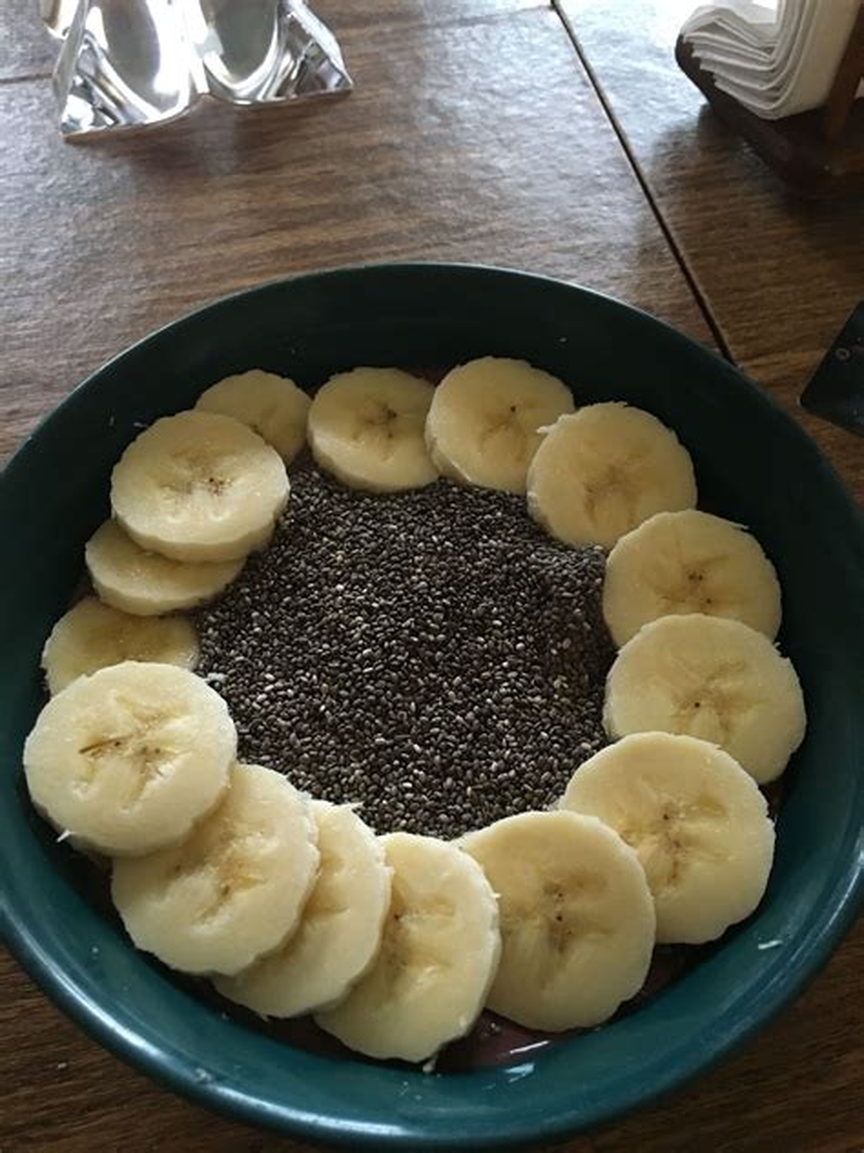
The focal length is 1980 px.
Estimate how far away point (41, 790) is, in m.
0.307
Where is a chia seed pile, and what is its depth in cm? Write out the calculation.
Position in the image: (412, 654)
Edge pixels: (201, 610), (602, 694)
Size in the image = √((602 − 201)² + (694 − 610)²) = 410 px
Actual size ≈ 7.0 cm
Depth = focal length × actual size ÷ size in the image = 1980 × 7.0 ÷ 410 = 33.8 cm
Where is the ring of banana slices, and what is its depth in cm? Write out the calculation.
Position in the image: (319, 856)
Edge pixels: (51, 703), (795, 741)
Size in the image = √((795 − 51)² + (741 − 703)²) = 745 px
Actual size ≈ 11.7 cm
Depth = focal length × actual size ÷ size in the image = 1980 × 11.7 ÷ 745 = 31.1 cm
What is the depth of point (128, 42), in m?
0.415
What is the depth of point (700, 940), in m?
0.303
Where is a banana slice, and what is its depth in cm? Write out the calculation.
Position in the image: (423, 956)
Edge pixels: (389, 1057), (458, 849)
Size in the image = √((458 − 389)² + (1057 − 849)²) = 219 px
Actual size ≈ 3.3 cm
Depth = focal length × actual size ÷ size in the image = 1980 × 3.3 ÷ 219 = 29.8 cm
